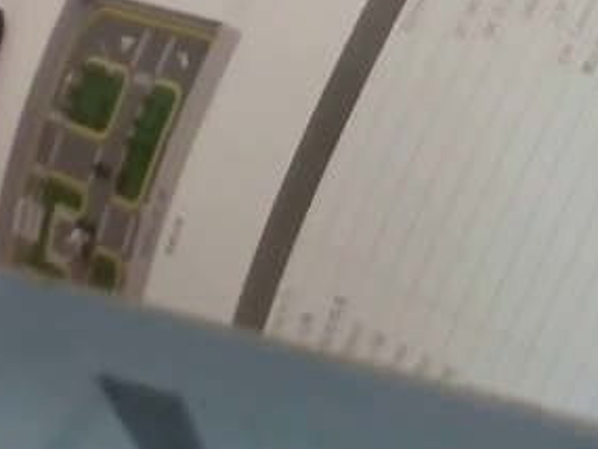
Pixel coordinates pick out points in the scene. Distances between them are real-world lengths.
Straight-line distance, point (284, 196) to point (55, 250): 2.1 inches.
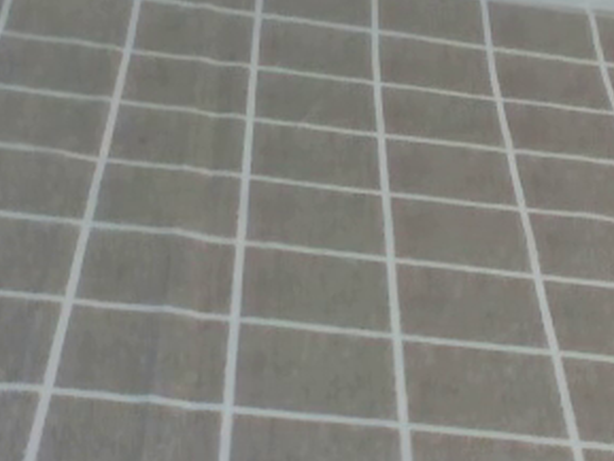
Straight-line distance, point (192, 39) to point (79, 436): 9.0 inches.
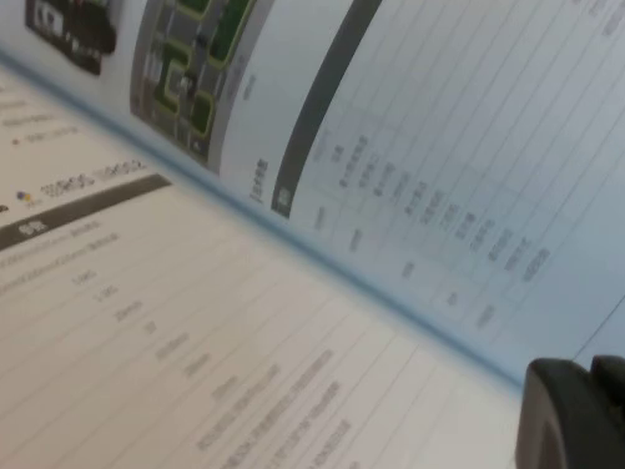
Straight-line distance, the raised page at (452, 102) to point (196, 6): 3.4 inches.
